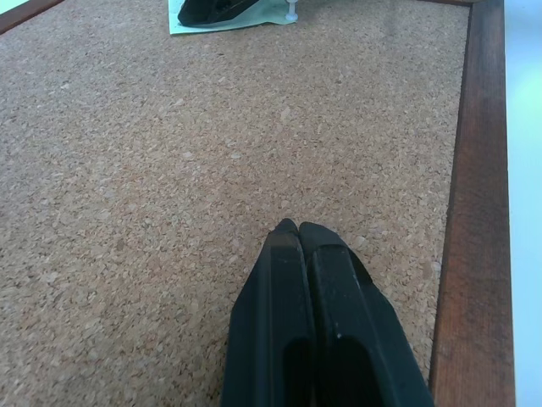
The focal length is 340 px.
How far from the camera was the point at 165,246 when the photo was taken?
0.348 feet

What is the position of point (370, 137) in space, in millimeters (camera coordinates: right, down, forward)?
(40, -27, 134)

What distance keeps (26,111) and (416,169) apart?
6.71 inches

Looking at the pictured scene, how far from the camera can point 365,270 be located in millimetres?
83

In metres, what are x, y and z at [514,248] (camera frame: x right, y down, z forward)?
(0.076, 0.013, 0.103)

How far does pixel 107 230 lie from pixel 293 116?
8.5cm

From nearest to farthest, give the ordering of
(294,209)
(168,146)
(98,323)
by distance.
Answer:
(98,323) → (294,209) → (168,146)

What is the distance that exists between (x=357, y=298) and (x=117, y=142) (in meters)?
0.115

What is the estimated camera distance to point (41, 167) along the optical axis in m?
0.129

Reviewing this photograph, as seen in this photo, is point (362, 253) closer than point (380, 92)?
Yes

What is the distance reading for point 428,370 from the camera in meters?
0.083

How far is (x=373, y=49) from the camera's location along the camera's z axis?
0.177 metres

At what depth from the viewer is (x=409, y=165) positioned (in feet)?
0.409

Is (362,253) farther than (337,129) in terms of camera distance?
No

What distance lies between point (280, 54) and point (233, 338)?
0.152 metres

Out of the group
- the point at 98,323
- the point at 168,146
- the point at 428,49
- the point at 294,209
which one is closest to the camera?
the point at 98,323

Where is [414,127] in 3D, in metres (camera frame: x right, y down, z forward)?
(0.060, -0.033, 0.138)

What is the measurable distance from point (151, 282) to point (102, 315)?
0.015m

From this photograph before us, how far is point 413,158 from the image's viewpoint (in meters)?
0.127

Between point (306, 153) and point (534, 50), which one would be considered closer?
point (306, 153)

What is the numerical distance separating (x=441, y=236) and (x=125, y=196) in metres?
0.107

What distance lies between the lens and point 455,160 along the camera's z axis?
0.413 ft

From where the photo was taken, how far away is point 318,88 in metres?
0.156
